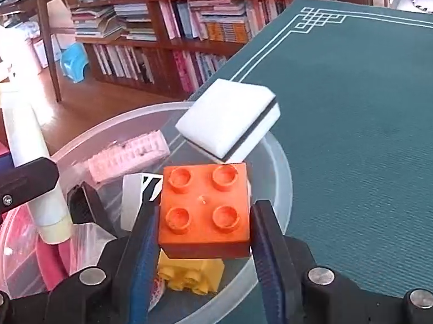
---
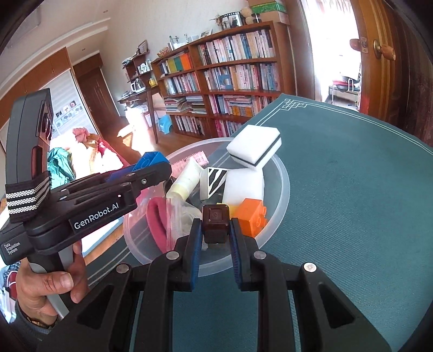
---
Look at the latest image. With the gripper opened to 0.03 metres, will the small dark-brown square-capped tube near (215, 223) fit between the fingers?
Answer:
Yes.
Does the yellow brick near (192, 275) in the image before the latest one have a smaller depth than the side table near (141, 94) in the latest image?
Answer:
Yes.
